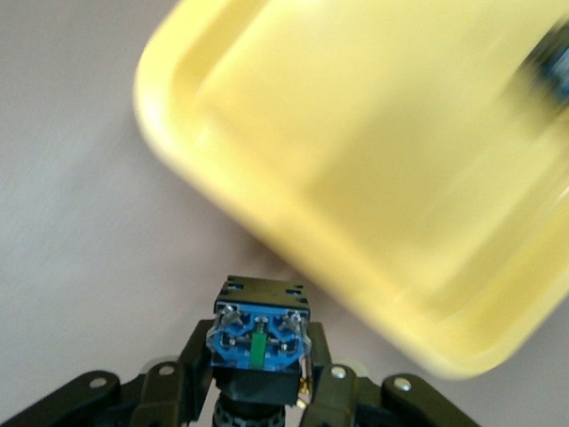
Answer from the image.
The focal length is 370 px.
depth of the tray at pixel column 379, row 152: 21 centimeters.
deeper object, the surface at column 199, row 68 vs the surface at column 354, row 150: The surface at column 354, row 150.
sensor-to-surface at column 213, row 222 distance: 21 centimeters.
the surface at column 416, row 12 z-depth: 20 centimeters.
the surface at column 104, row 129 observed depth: 19 centimeters.
